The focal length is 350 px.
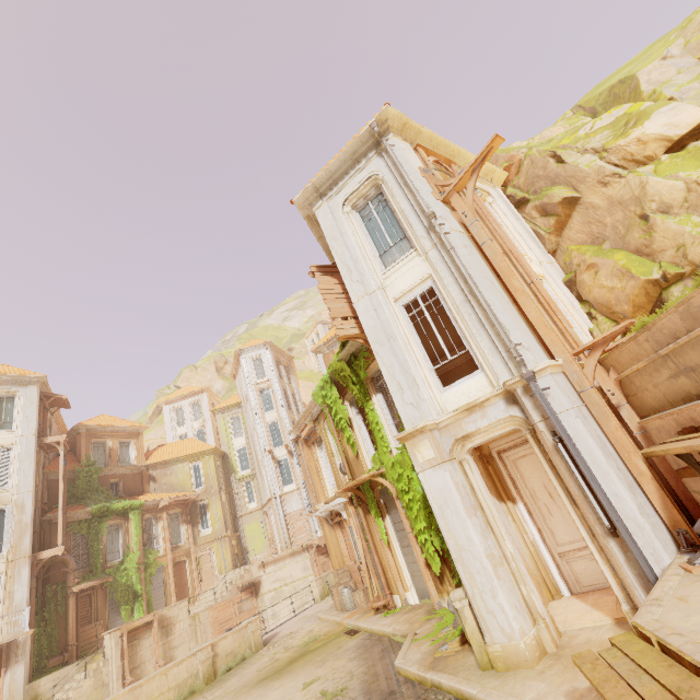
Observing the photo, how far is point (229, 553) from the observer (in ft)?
105

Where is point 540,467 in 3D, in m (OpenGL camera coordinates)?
(4.91, -3.03, -9.01)

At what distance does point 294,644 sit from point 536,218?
60.7 ft

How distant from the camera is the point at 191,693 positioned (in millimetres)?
12422

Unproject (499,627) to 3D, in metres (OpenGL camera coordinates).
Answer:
(2.76, -5.12, -6.46)

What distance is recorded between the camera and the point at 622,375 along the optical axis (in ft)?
25.5

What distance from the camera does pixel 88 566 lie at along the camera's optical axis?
25250mm

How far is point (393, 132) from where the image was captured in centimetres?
1033

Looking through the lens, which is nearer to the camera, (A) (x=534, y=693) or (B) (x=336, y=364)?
(A) (x=534, y=693)

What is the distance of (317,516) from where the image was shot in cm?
1925

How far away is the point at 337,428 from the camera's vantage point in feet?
50.1

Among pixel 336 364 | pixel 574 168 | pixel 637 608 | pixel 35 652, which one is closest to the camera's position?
pixel 637 608

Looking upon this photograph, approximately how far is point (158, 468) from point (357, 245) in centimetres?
3363

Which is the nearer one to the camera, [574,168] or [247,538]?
[574,168]

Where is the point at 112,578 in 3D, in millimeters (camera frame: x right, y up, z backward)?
(-16652, -15963, -24500)

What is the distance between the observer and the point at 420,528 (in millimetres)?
10992

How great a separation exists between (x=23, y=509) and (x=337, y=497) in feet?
68.1

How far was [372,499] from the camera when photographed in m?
13.6

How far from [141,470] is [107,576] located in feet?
33.8

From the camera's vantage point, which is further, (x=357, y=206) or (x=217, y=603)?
(x=217, y=603)

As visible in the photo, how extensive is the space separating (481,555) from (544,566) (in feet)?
9.52

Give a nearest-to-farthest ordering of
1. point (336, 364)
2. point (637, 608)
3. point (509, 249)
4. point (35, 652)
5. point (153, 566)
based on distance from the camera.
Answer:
1. point (637, 608)
2. point (509, 249)
3. point (336, 364)
4. point (35, 652)
5. point (153, 566)

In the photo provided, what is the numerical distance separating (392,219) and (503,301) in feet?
14.4
